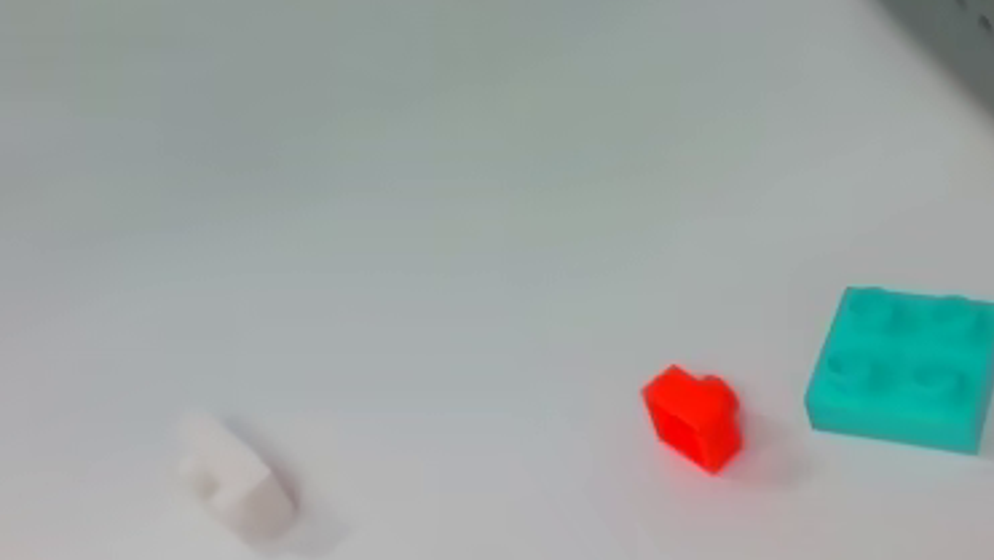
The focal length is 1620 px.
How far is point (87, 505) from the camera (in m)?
0.387
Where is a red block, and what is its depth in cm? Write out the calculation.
Location: (692, 411)
Edge pixels: (658, 375), (736, 453)
Apparent size = sqrt((736 - 658)^2 + (453 - 375)^2) = 110 px
Physical size ≈ 2.1 cm
Distance from the camera = focal length * physical size / apparent size = 1620 * 2.1 / 110 = 30.9 cm
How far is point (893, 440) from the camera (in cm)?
31.8
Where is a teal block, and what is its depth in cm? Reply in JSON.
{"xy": [906, 371], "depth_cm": 31.8}
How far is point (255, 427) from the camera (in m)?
0.386
